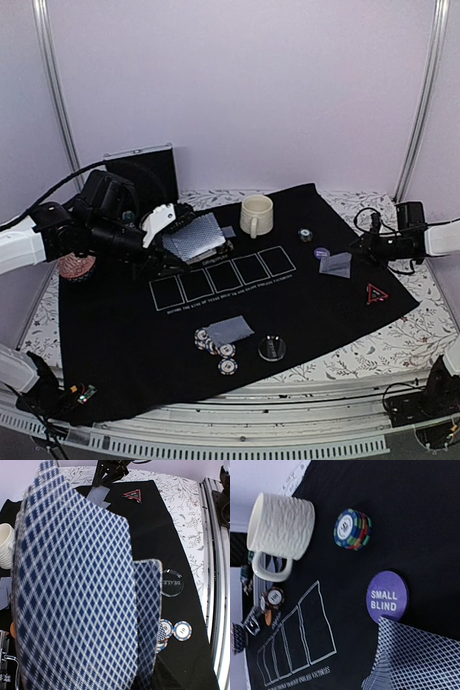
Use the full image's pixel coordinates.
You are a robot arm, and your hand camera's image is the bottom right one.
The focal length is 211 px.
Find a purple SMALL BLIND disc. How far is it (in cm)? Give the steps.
Position in the image: (386, 596)
Edges: (387, 571), (387, 616)
Size in pixels = 616 - 571 = 45 px
Real size ~ 3.9 cm
Distance = focal length * real size / size in pixels = 211 * 3.9 / 45 = 18.3 cm
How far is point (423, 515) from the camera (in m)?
0.158
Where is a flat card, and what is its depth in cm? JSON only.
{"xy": [434, 669], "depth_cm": 13.9}
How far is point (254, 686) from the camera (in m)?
0.574
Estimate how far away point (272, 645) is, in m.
0.410
